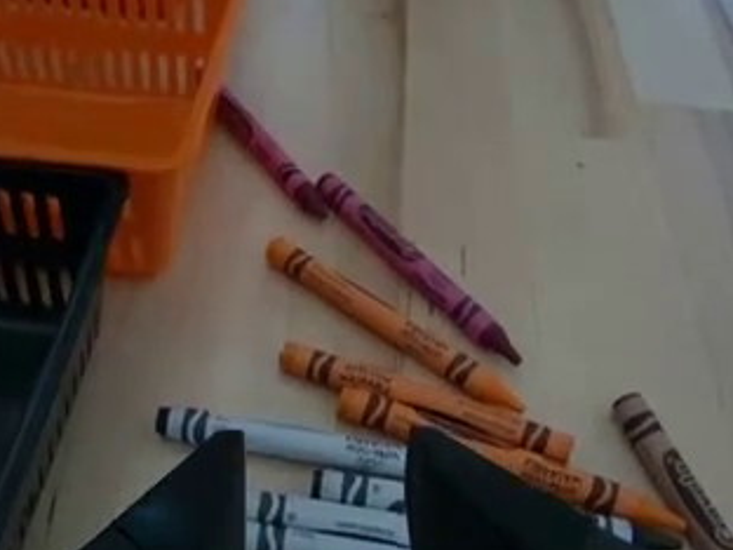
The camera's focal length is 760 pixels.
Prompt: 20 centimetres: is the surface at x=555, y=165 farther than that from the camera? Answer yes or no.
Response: Yes.

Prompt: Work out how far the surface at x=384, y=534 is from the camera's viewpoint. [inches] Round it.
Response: 7 inches.

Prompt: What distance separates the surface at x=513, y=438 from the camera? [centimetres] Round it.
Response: 21 centimetres.

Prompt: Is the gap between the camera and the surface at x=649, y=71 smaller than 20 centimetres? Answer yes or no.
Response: No.

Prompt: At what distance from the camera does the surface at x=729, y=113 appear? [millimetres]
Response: 331 millimetres.

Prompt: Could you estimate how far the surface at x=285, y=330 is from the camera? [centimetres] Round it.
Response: 23 centimetres.

